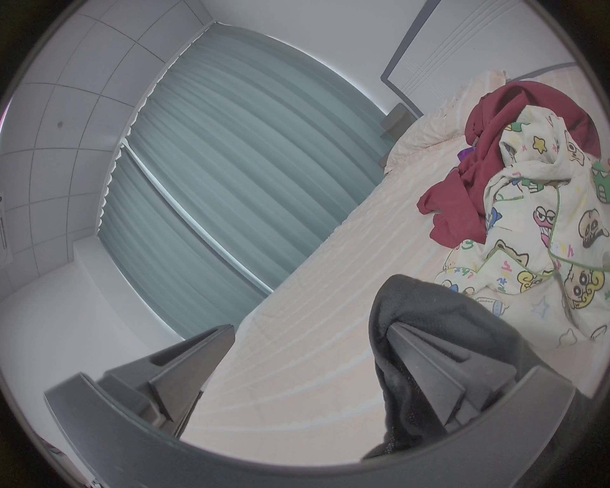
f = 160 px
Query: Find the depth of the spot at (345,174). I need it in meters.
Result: About 1.199 meters
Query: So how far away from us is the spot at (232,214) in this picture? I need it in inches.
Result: About 51.6 inches
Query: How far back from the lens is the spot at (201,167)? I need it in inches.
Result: About 47.6 inches
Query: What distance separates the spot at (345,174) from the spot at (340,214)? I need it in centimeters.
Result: About 31.6 centimeters
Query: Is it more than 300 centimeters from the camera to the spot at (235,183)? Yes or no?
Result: No
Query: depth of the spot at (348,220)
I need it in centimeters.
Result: About 89.5 centimeters
